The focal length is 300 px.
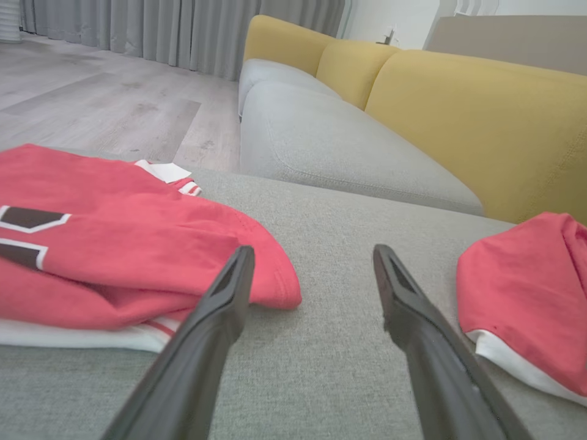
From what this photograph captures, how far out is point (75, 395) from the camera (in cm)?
13.5

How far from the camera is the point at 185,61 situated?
3.251 meters

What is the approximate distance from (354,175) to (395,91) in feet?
3.027

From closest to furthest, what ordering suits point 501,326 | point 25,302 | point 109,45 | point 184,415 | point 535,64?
point 184,415 < point 25,302 < point 501,326 < point 535,64 < point 109,45

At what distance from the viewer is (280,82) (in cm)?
142.4

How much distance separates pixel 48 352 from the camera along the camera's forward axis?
14.8cm

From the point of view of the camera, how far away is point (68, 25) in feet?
9.593

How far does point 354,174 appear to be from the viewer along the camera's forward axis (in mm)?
614

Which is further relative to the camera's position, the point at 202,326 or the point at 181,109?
the point at 181,109

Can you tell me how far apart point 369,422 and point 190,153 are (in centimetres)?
137.0

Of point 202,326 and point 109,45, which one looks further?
point 109,45

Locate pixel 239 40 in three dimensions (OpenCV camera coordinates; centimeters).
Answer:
(-56.3, -189.6, 323.2)

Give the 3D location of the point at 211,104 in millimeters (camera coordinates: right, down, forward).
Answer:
(-582, -828, 2205)

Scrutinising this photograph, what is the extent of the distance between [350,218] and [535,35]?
1263 mm

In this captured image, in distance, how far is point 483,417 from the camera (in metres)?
0.049

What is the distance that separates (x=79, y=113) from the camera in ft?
4.781

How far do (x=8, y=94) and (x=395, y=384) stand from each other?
202.0 cm

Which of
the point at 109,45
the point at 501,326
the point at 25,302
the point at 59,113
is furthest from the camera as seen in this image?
the point at 109,45

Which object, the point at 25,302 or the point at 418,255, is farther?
the point at 418,255

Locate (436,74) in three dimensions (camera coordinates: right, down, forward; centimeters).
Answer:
(52.1, -53.1, 106.2)

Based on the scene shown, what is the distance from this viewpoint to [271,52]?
8.379 feet

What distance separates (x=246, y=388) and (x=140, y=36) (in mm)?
3791

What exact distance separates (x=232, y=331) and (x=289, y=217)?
0.232 metres
